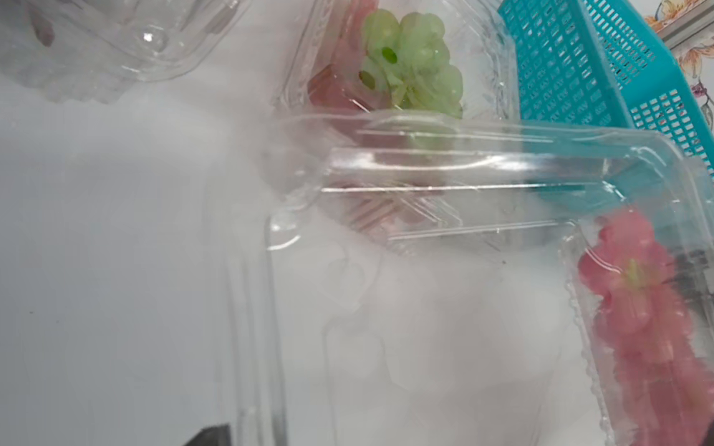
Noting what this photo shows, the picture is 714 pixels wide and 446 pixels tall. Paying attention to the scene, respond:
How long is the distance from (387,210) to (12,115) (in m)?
0.15

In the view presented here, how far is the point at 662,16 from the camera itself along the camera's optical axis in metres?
0.66

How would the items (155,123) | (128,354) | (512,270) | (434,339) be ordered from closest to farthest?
(128,354) → (155,123) → (434,339) → (512,270)

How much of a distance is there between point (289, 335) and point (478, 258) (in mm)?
141

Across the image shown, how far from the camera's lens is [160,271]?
7.55 inches

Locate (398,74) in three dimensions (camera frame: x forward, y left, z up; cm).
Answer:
(22.3, -2.1, 6.6)

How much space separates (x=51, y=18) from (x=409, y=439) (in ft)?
0.64

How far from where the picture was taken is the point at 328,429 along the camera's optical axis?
20.6 centimetres

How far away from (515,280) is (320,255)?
152 millimetres

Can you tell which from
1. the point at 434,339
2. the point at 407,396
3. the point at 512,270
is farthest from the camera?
the point at 512,270

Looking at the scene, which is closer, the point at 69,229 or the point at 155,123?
the point at 69,229

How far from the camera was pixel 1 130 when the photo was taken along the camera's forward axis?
0.18 m

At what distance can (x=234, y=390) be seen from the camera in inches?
7.55

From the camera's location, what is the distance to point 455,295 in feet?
0.91

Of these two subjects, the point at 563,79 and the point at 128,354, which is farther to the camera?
the point at 563,79

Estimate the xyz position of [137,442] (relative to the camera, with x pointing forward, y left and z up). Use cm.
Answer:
(17.0, 6.2, -6.1)

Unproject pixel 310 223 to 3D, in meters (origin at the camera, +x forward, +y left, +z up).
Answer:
(0.237, 0.019, 0.001)

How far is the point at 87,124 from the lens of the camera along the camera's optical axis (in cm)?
19.7

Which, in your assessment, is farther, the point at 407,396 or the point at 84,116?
the point at 407,396

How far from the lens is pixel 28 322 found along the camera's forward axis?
16.7 centimetres

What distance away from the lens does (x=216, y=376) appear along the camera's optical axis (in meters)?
0.19

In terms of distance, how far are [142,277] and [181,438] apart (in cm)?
5.1

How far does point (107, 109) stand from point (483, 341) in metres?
0.21
